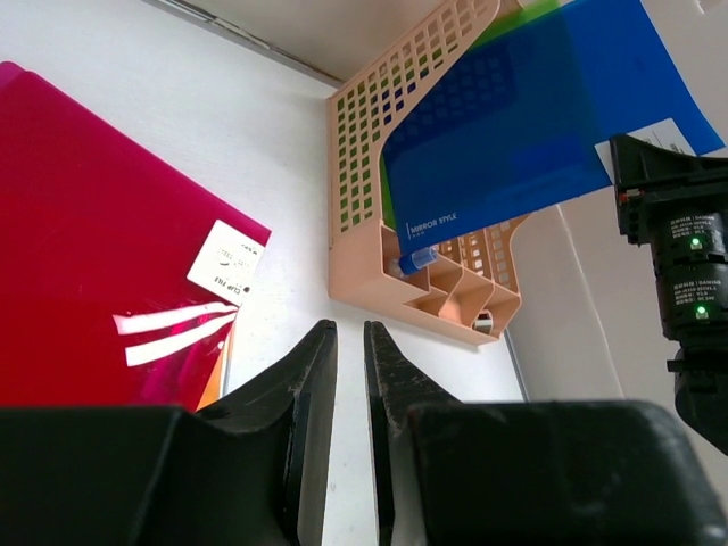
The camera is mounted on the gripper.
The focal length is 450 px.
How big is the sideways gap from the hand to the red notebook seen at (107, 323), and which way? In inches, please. 7.2 inches left
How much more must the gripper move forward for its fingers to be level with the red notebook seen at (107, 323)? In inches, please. Roughly 3.8 inches
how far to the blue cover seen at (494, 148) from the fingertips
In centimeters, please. Roughly 39.9 centimeters
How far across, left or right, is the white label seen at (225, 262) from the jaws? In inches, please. 4.8 inches left
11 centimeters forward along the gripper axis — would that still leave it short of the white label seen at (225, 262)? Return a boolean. True
